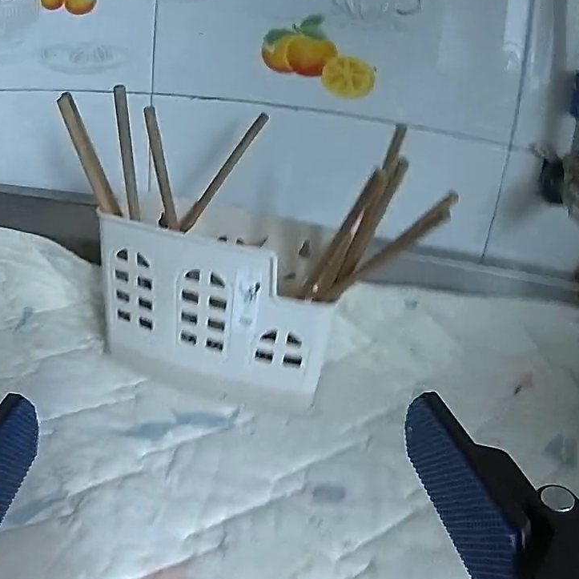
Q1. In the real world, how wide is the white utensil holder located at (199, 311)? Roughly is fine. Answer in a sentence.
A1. The width of the white utensil holder located at (199, 311) is 19 cm.

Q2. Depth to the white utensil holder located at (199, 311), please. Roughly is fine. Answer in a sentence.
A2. From the lens, the white utensil holder located at (199, 311) is about 38 cm away.

